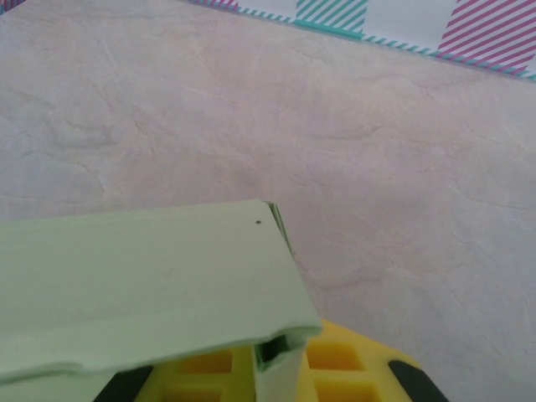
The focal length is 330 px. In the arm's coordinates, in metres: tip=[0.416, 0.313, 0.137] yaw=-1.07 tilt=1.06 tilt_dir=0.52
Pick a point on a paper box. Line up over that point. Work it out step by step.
Paper box: at (106, 293)
Spot straight below the gripper: (269, 326)
Gap right in the picture ≈ -0.027 m
Gap up in the picture ≈ -0.004 m
Picture right, in the arm's axes = (cos(yaw), sin(yaw)) = (cos(-1.07), sin(-1.07)) = (0.480, -0.877)
Picture up, in the arm's axes = (-sin(yaw), cos(yaw)) = (0.877, 0.480)
Move = gap right * picture right + gap up * picture up = -0.027 * (0.480, -0.877) + (-0.004) * (0.877, 0.480) = (-0.016, 0.022) m
Goal = tip + move = (0.416, 0.313) + (-0.016, 0.022) = (0.400, 0.335) m
Length of the move = sqrt((-0.016)^2 + 0.022^2) = 0.027 m
Lined up to begin with (within 0.02 m)? 0.027 >= 0.02, so no
